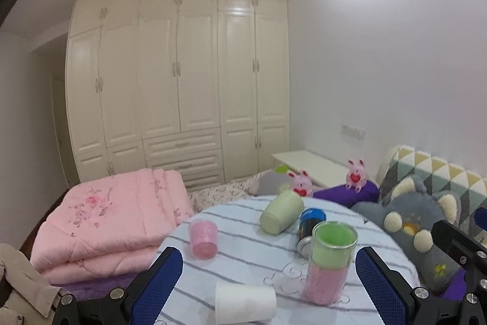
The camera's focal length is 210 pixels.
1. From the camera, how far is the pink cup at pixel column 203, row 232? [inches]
about 16.4 in
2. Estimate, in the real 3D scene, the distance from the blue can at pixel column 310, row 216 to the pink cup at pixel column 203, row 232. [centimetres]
about 23.6 cm
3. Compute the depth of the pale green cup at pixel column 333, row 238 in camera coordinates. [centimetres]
about 30.6 cm
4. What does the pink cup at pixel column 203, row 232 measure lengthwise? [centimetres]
about 8.5 cm
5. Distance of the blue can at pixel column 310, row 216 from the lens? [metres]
about 0.460 m
